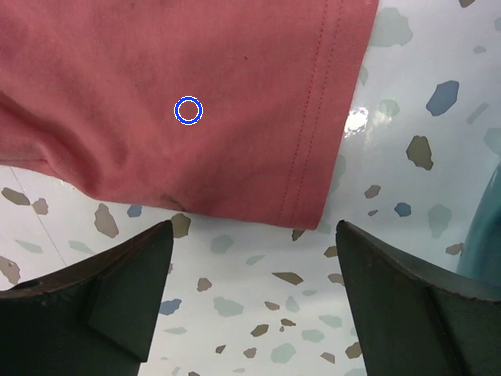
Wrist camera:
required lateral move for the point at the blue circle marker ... left
